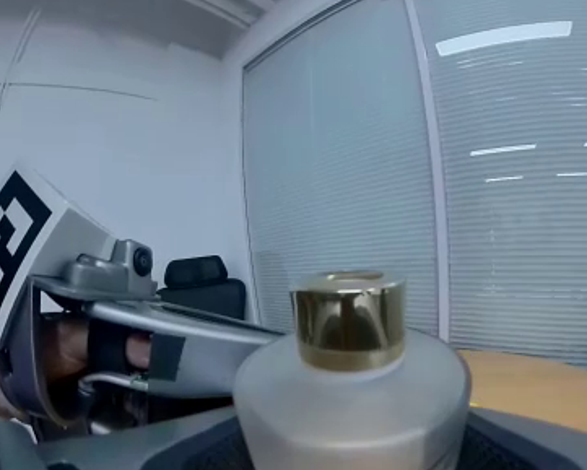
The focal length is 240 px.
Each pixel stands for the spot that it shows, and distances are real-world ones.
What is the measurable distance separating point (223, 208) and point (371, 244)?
1.065 meters

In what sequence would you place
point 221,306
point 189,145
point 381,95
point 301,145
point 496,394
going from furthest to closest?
point 189,145 → point 221,306 → point 301,145 → point 381,95 → point 496,394

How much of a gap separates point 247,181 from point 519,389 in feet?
5.143

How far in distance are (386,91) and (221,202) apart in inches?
46.37

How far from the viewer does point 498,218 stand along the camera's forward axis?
60.6cm

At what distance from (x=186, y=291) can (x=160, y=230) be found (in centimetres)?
38.3

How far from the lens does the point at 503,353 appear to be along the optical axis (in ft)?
1.807

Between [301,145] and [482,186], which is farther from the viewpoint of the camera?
[301,145]

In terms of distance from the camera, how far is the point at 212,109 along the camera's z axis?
168.9 centimetres

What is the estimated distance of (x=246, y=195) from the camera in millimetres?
1518

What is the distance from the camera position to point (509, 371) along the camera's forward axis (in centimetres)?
44.5

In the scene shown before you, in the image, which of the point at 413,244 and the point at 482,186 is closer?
the point at 482,186

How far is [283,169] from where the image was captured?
1289mm

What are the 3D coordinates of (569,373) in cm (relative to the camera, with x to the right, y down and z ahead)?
(74.5, 35.7, 32.8)

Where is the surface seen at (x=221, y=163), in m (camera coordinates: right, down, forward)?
(-0.480, -0.476, 1.668)

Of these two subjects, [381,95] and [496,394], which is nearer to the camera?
[496,394]

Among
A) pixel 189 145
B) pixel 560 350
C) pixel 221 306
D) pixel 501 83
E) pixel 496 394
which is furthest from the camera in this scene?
pixel 189 145

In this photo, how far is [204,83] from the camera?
1.662 meters

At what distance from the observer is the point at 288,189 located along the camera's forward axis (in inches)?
49.74

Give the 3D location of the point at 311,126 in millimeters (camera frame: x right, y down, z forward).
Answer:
(70, -521, 1158)

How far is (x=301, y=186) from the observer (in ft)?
3.943

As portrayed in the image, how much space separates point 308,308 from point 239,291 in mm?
1460

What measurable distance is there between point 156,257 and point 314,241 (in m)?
0.913
